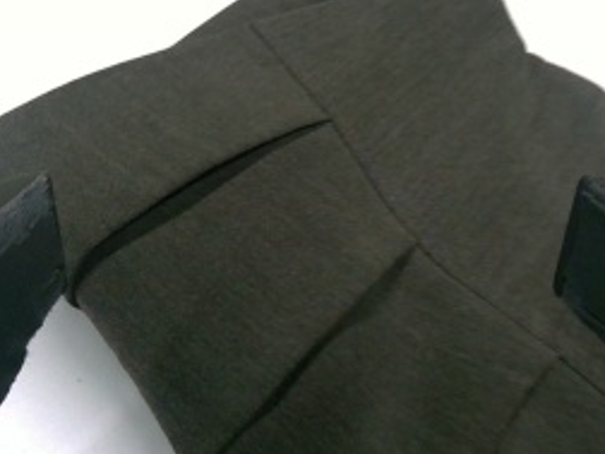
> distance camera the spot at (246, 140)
5.8 inches
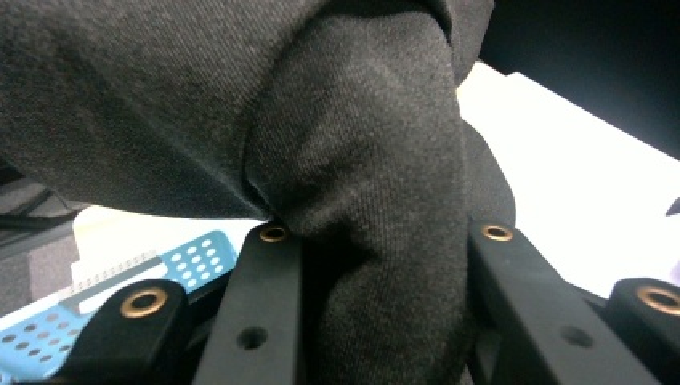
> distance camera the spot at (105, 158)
3.2 inches
